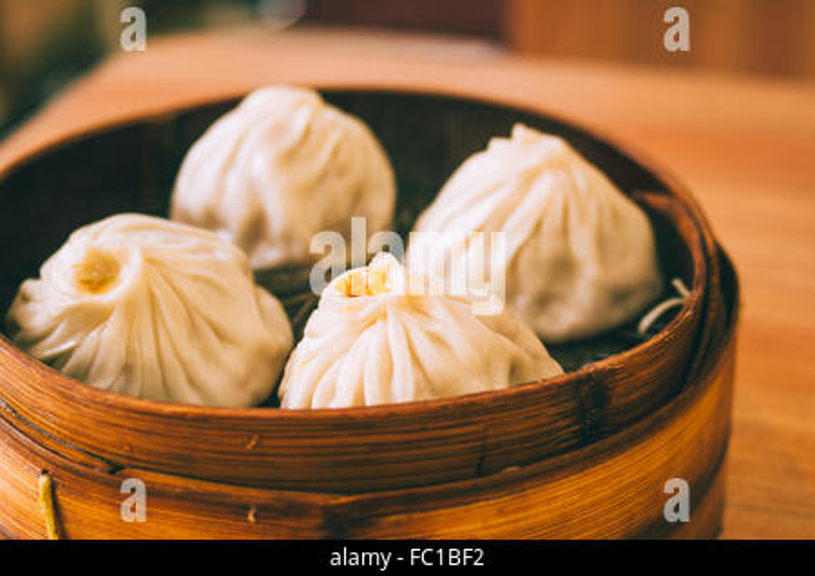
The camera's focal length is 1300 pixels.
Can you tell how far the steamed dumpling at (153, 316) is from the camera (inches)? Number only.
10.8
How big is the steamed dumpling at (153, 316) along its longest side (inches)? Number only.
2.3
